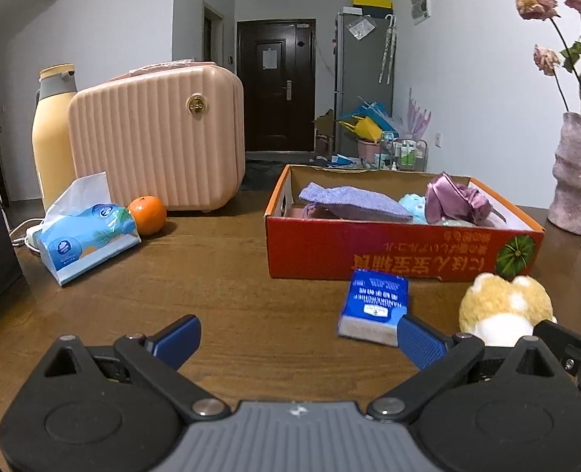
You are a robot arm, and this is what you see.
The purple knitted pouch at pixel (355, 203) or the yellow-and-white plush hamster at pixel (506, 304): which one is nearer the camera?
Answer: The yellow-and-white plush hamster
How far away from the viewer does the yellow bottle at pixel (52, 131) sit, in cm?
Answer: 42.9 cm
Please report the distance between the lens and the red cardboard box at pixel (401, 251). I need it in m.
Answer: 0.298 m
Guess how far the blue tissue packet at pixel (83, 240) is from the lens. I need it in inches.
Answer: 12.4 in
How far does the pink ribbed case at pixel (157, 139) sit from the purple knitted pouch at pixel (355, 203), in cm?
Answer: 31.0 cm
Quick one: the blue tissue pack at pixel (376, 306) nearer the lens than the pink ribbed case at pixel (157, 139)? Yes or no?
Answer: Yes
